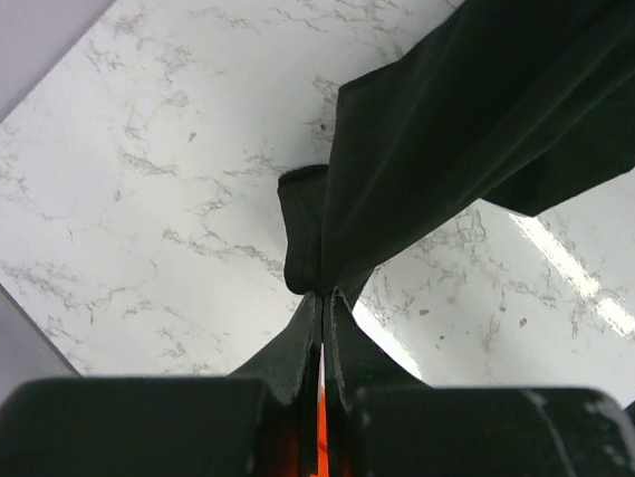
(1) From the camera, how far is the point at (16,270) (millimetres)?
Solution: 518 millimetres.
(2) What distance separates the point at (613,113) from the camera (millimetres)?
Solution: It's 421 millimetres away.
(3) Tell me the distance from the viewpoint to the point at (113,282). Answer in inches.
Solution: Estimated at 19.9 inches.
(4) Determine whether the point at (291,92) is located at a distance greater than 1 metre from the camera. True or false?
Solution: false
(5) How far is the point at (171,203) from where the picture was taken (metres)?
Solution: About 0.494 metres from the camera.
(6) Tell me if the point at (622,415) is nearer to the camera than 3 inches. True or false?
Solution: true
